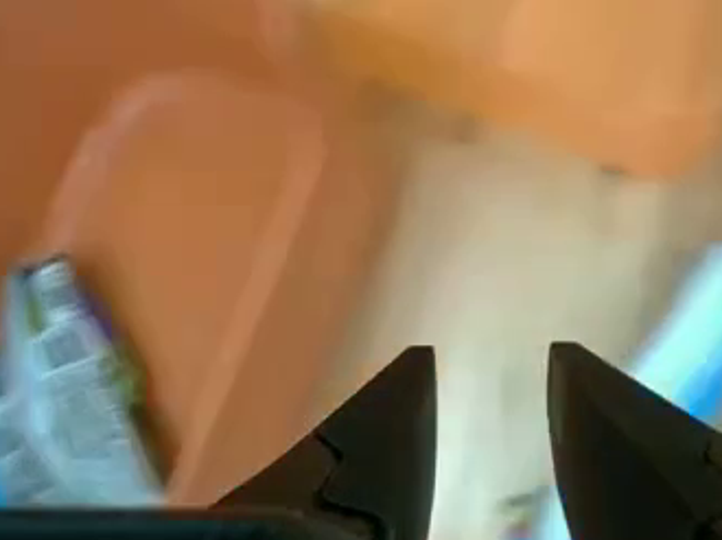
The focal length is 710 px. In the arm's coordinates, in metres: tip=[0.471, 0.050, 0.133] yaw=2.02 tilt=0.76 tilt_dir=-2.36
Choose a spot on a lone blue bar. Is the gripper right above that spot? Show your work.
Lone blue bar: pixel (714, 329)
Going straight down, the gripper lands at: (585, 451)
Offset right in the picture ≈ 0.041 m
Offset up in the picture ≈ 0.029 m
Picture right, in the arm's axes = (cos(yaw), sin(yaw)) = (cos(2.02), sin(2.02)) = (-0.434, 0.901)
Picture up, in the arm's axes = (-sin(yaw), cos(yaw)) = (-0.901, -0.434)
Move = offset right * picture right + offset up * picture up = 0.041 * (-0.434, 0.901) + 0.029 * (-0.901, -0.434) = (-0.044, 0.024) m
Goal = tip + move = (0.471, 0.050) + (-0.044, 0.024) = (0.427, 0.074) m
Distance to move = sqrt((-0.044)^2 + 0.024^2) = 0.050 m
Lined up (within 0.02 m)? 0.050 >= 0.02, so no
